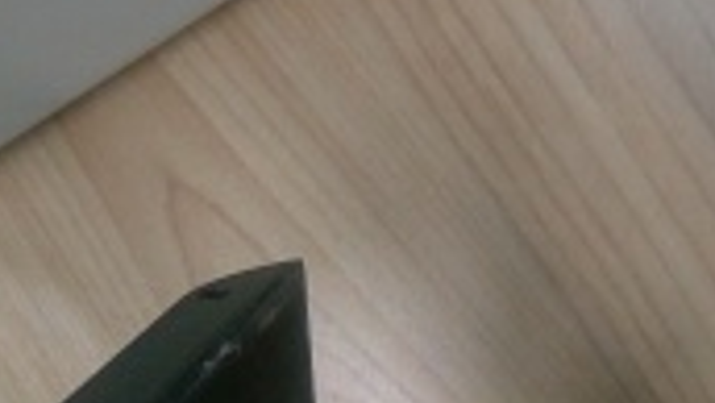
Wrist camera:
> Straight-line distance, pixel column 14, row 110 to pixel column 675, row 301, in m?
approx 0.116 meters
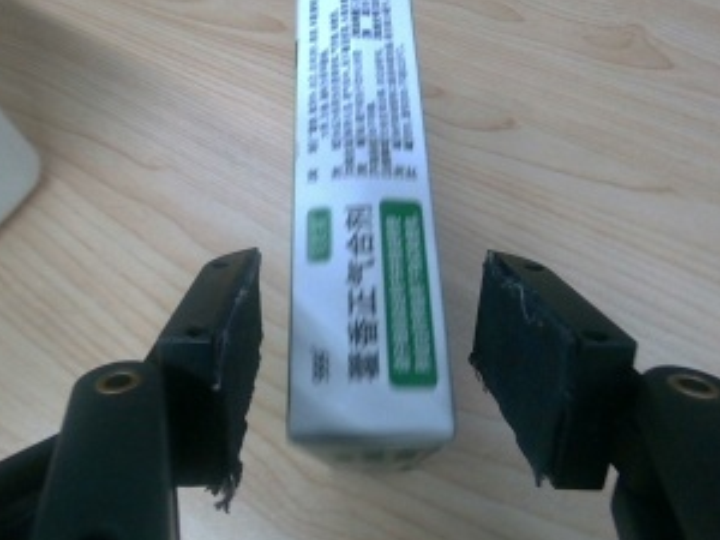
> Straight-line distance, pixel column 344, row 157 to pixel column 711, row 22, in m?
approx 0.233 meters
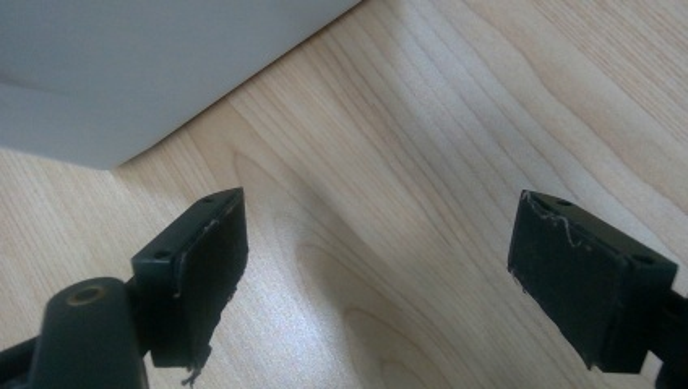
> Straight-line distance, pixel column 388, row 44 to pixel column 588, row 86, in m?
approx 0.078 meters
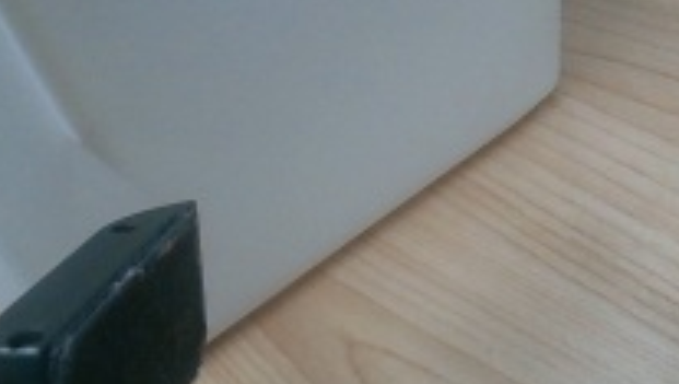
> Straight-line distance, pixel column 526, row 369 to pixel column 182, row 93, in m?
approx 0.088 meters
